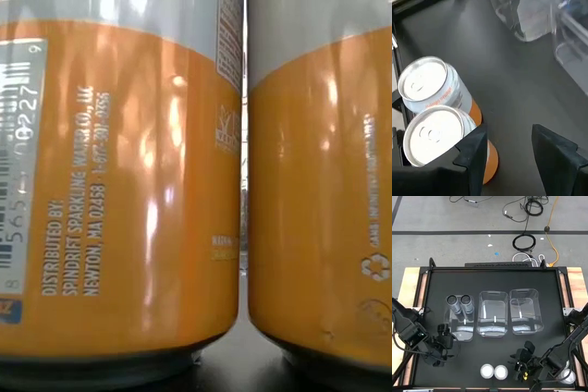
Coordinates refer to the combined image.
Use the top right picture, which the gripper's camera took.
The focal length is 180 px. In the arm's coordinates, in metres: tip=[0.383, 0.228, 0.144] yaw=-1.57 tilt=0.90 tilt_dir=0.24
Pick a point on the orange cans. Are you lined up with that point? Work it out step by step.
Orange cans: at (436, 133)
Where the gripper would land if lowered straight down: (533, 165)
Offset right in the picture ~ -0.070 m
Offset up in the picture ~ 0.010 m
Picture right, in the arm's axes = (cos(yaw), sin(yaw)) = (cos(-1.57), sin(-1.57)) = (0.001, -1.000)
Picture up, in the arm's axes = (-sin(yaw), cos(yaw)) = (1.000, 0.001)
Move = offset right * picture right + offset up * picture up = -0.070 * (0.001, -1.000) + 0.010 * (1.000, 0.001) = (0.010, 0.070) m
Goal = tip + move = (0.383, 0.228) + (0.010, 0.070) = (0.393, 0.298) m
Length of the move = sqrt(0.010**2 + 0.070**2) = 0.071 m
Lined up (within 0.02 m)? 0.071 >= 0.02, so no
